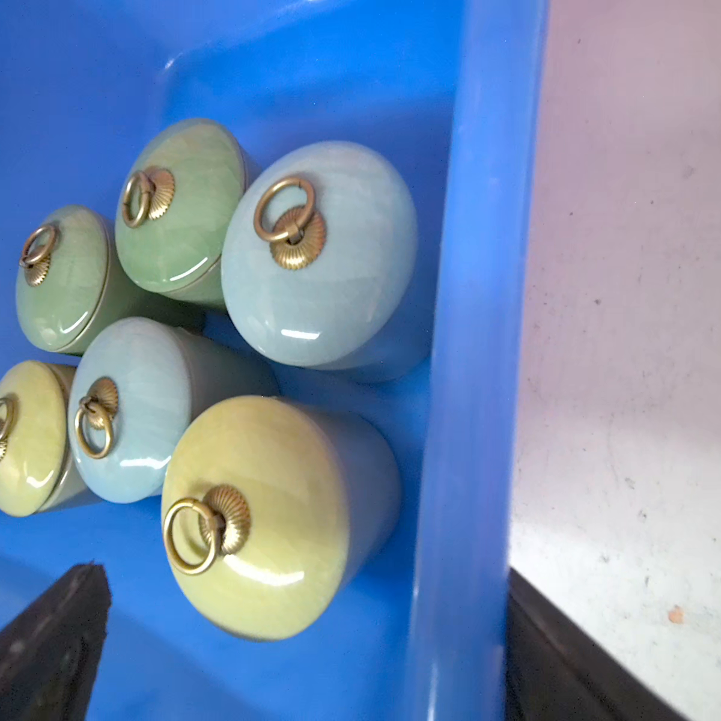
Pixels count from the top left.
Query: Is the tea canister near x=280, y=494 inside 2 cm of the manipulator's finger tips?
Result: No.
